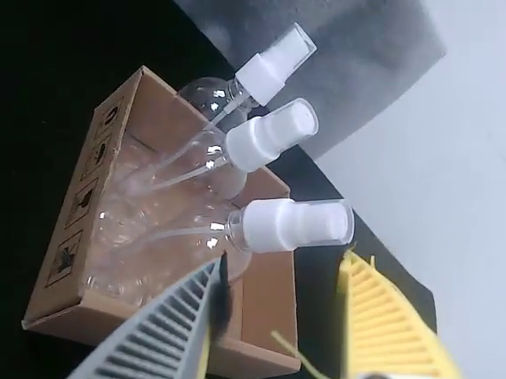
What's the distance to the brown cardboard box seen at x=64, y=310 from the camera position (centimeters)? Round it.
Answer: 17 centimeters.
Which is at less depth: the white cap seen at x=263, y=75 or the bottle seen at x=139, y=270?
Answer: The white cap.
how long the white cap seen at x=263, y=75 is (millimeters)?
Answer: 44 millimeters.
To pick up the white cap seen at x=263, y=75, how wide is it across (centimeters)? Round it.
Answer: 2 centimeters.
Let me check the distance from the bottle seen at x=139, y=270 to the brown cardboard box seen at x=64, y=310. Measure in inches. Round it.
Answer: 3 inches.
